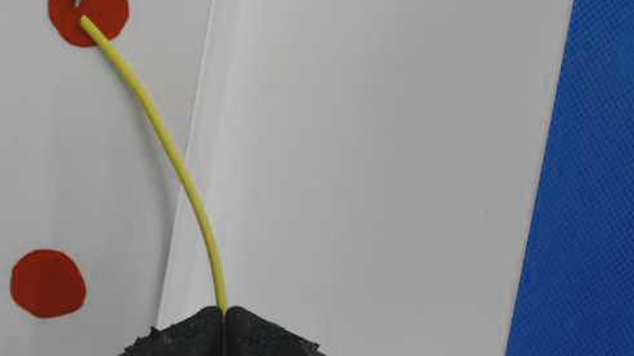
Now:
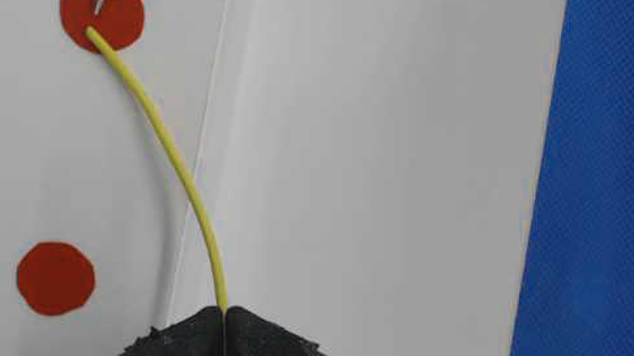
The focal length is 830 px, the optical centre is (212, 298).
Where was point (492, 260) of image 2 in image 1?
[532, 17]
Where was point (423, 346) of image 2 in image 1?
[459, 106]
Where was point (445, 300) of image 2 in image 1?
[483, 59]
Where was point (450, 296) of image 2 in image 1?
[488, 55]
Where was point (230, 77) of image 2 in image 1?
out of view
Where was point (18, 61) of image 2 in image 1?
out of view
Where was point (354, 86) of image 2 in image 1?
out of view
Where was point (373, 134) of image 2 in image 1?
out of view
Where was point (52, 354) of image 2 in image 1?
[86, 89]
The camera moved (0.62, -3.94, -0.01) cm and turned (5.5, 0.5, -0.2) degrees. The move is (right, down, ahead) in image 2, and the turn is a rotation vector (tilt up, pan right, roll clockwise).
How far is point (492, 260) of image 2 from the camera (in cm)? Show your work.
In image 1: (532, 17)
Lens distortion: small
With the camera's turn undone = (532, 17) rotated by (-5.5, -0.5, 0.2) degrees = (516, 105)
Shift in y = 105 - 260 = -155 px
Pixels from centre = 105 - 298 = -193 px
Depth = (focal length * move down - pixels from centre * move ahead) / shift = (830 * (-3.94) - (-193) * (-0.01)) / (-155) = (-3270.2 - 1.93) / (-155) = -3272.13 / (-155) = 21.1 cm
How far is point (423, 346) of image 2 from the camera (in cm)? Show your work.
In image 1: (459, 106)
Lens distortion: small
With the camera's turn undone = (459, 106) rotated by (-5.5, -0.5, 0.2) degrees = (447, 190)
Shift in y = 190 - 346 = -156 px
Pixels from centre = 190 - 298 = -108 px
Depth = (focal length * move down - pixels from centre * move ahead) / shift = (830 * (-3.94) - (-108) * (-0.01)) / (-156) = (-3270.2 - 1.08) / (-156) = -3271.28 / (-156) = 21.0 cm
